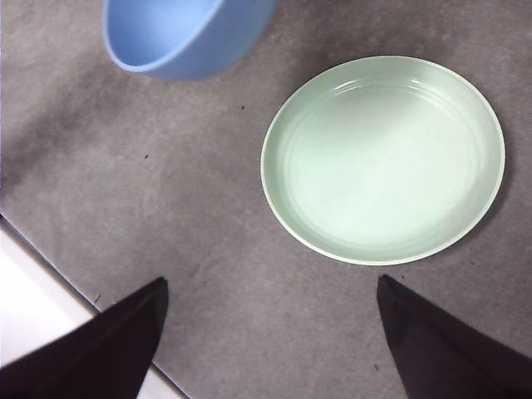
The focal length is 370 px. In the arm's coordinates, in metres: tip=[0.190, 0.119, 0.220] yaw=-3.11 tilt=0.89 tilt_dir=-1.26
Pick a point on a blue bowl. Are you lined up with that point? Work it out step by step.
Blue bowl: pixel (169, 39)
Where the gripper would land if lowered vertically: (352, 348)
Gap right in the image ≈ -0.117 m
Gap up in the image ≈ 0.233 m
Image right, in the arm's axes = (cos(yaw), sin(yaw)) = (cos(-3.11), sin(-3.11)) = (-1.000, -0.032)
Image up, in the arm's axes = (-sin(yaw), cos(yaw)) = (0.032, -1.000)
Move = gap right × image right + gap up × image up = -0.117 × (-1.000, -0.032) + 0.233 × (0.032, -1.000) = (0.124, -0.229) m
New position = tip + move = (0.190, 0.119) + (0.124, -0.229) = (0.314, -0.110) m
Length of the move = √(0.124² + (-0.229)²) = 0.260 m
Lined up (within 0.02 m)? 0.260 ≥ 0.02, so no
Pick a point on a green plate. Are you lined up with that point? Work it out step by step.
Green plate: pixel (383, 157)
Where the gripper would land if lowered vertically: (352, 348)
Gap right in the image ≈ 0.043 m
Gap up in the image ≈ 0.160 m
Image right, in the arm's axes = (cos(yaw), sin(yaw)) = (cos(-3.11), sin(-3.11)) = (-1.000, -0.032)
Image up, in the arm's axes = (-sin(yaw), cos(yaw)) = (0.032, -1.000)
Move = gap right × image right + gap up × image up = 0.043 × (-1.000, -0.032) + 0.160 × (0.032, -1.000) = (-0.038, -0.161) m
New position = tip + move = (0.190, 0.119) + (-0.038, -0.161) = (0.152, -0.042) m
Length of the move = √((-0.038)² + (-0.161)²) = 0.165 m
Lined up (within 0.02 m)? 0.165 ≥ 0.02, so no
